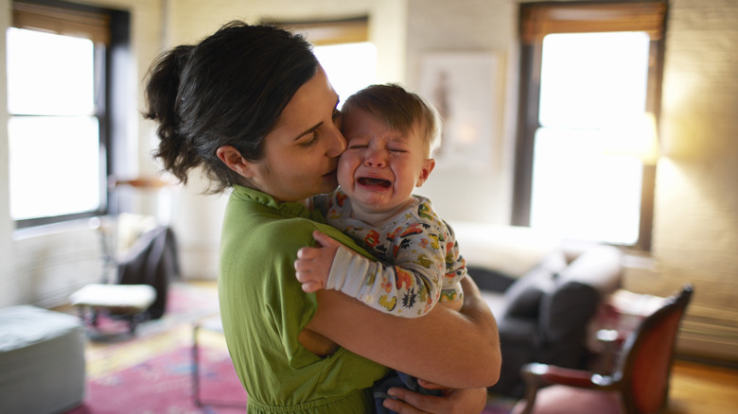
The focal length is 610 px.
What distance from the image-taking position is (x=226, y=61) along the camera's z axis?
3.25 feet

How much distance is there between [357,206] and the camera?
125 centimetres

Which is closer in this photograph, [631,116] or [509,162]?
[631,116]

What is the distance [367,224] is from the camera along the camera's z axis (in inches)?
47.7

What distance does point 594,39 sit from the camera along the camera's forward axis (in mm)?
4949

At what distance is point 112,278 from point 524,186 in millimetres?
3975

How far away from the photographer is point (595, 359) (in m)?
3.64

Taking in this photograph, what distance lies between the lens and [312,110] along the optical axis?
1049 millimetres

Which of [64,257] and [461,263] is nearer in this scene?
[461,263]

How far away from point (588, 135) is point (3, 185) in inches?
187

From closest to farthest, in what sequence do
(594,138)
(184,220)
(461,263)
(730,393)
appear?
(461,263) → (730,393) → (594,138) → (184,220)

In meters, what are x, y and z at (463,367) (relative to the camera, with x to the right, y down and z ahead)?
(0.16, 0.28, 1.05)

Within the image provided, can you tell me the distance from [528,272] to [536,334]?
90 cm

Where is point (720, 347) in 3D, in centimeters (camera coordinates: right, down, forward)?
(256, 102, 443)

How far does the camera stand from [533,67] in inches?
205

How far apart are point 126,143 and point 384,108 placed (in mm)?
5490

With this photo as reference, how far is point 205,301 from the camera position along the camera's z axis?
576cm

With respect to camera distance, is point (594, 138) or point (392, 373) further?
point (594, 138)

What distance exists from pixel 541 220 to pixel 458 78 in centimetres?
143

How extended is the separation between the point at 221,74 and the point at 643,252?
179 inches

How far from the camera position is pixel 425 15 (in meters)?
5.42

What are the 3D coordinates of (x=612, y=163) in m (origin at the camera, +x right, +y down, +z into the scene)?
(1.99, -0.35, 4.98)

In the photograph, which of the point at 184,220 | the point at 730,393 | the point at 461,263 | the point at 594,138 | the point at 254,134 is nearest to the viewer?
the point at 254,134
